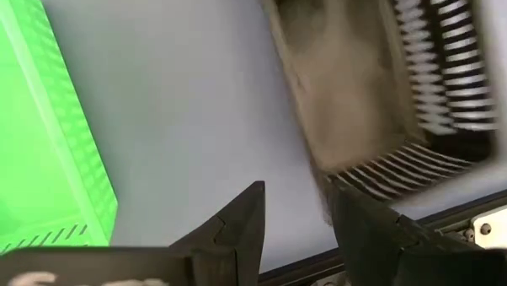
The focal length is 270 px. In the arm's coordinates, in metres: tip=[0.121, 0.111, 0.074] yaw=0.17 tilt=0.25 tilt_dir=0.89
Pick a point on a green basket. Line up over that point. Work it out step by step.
Green basket: pixel (59, 204)
Where the gripper would land: (266, 152)
Offset right in the image ~ -0.118 m
Offset up in the image ~ -0.022 m
Image right, in the arm's axes = (cos(yaw), sin(yaw)) = (cos(0.17), sin(0.17)) = (0.986, 0.169)
Image up, in the arm's axes = (-sin(yaw), cos(yaw)) = (-0.169, 0.986)
Move = offset right * image right + offset up * image up = -0.118 * (0.986, 0.169) + (-0.022) * (-0.169, 0.986) = (-0.113, -0.042) m
New position = tip + move = (0.121, 0.111) + (-0.113, -0.042) = (0.008, 0.069) m
Length of the move = sqrt((-0.113)**2 + (-0.042)**2) = 0.121 m
Lined up before moving (within 0.02 m)? 0.121 >= 0.02, so no
